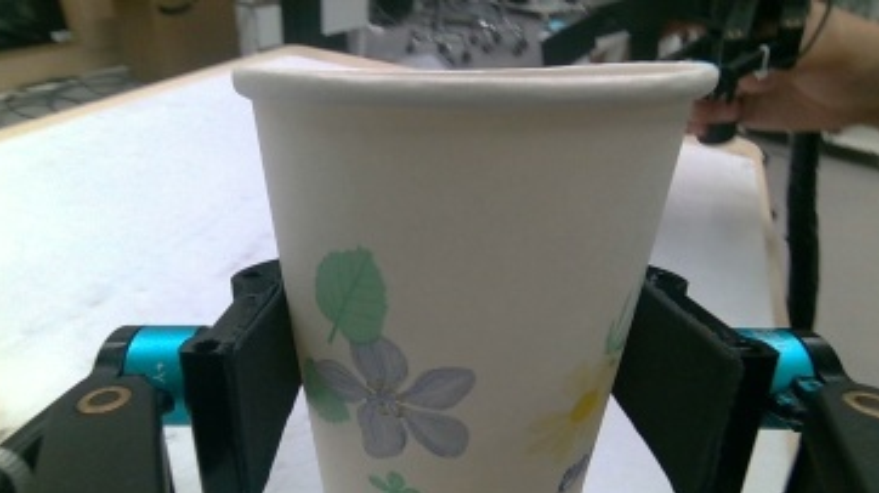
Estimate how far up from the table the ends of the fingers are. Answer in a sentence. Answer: The tips are 9.1 centimeters up.
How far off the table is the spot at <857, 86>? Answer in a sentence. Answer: It's 9.4 centimeters up.
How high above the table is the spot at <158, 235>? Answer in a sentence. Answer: Its height is 0.0 centimeters.
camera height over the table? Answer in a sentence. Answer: The camera is at 16.5 centimeters.
